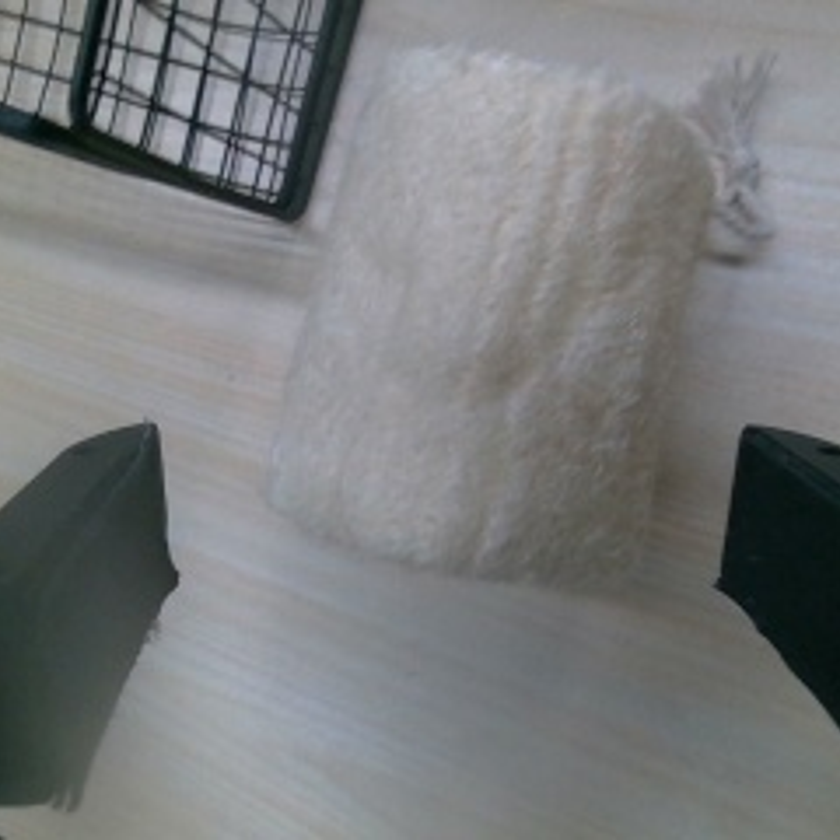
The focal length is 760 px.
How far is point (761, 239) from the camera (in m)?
0.148
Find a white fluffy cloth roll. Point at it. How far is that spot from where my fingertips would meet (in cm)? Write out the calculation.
Where the fingertips would meet: pixel (437, 463), depth ≈ 11.2 cm
White fluffy cloth roll: pixel (463, 460), depth ≈ 10.6 cm
Ahead = object depth − fingertip depth = 10.6 − 11.2 = -0.6 cm
Right of the fingertips ≈ 0.3 cm
Down from the fingertips ≈ -0.1 cm
Straight-line distance = √(ahead² + right² + down²) = √((-0.6)² + 0.3² + (-0.1)²) = 0.7 cm
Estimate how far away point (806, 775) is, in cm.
14.9
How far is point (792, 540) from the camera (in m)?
0.087
